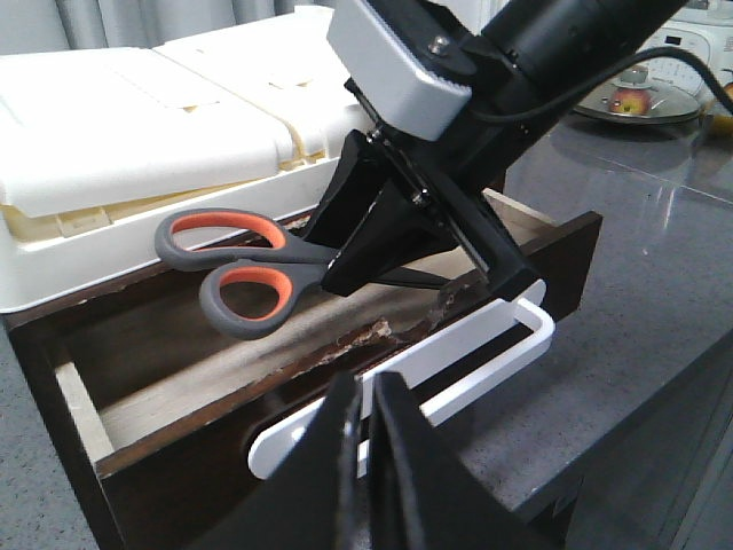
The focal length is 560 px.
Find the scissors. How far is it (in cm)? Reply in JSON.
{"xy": [293, 264], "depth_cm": 28.4}
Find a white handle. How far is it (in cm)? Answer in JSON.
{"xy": [420, 361], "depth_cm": 29.2}
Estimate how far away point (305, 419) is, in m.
0.255
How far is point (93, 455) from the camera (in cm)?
22.5
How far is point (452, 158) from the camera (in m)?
0.251
